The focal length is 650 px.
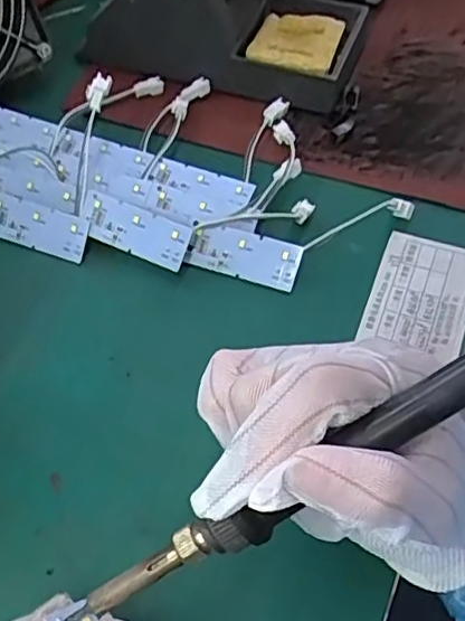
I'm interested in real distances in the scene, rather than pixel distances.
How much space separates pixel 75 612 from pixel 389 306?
22.5 cm

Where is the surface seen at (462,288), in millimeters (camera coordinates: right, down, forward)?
(120, -10, 363)

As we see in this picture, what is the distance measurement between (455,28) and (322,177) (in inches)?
6.69

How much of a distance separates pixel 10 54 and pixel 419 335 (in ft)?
1.00

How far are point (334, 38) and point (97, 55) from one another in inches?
6.16

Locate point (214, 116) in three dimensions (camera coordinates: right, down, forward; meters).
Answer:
(-0.014, -0.124, 0.447)

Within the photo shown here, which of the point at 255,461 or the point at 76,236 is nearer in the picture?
the point at 255,461

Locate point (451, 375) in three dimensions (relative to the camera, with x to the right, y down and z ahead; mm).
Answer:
(63, 20, 197)

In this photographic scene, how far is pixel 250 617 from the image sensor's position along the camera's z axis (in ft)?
0.85

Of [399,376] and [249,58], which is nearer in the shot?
[399,376]

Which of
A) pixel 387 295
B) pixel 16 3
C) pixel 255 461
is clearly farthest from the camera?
pixel 16 3

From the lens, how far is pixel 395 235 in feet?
1.26

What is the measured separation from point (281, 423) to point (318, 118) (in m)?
0.29

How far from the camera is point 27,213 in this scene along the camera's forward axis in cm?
37.1

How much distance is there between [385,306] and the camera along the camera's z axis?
0.36 metres

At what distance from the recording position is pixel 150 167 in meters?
0.40

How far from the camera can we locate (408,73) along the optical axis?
46.9cm

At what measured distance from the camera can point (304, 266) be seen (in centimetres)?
36.4

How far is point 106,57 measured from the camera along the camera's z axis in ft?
1.51

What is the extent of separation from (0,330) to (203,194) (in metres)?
0.14

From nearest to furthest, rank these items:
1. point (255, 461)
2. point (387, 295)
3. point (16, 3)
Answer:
point (255, 461) → point (387, 295) → point (16, 3)

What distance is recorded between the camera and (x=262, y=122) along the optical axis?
0.44 m

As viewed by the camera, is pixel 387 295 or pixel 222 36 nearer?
pixel 387 295
